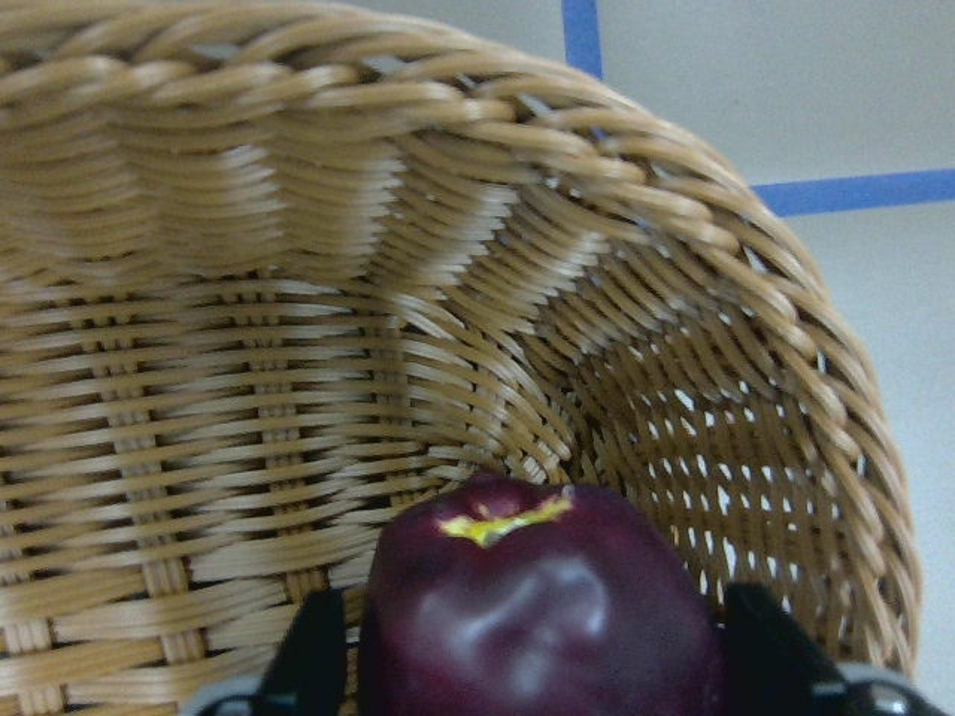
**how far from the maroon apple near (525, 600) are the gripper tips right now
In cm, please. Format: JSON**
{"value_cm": 3.9}

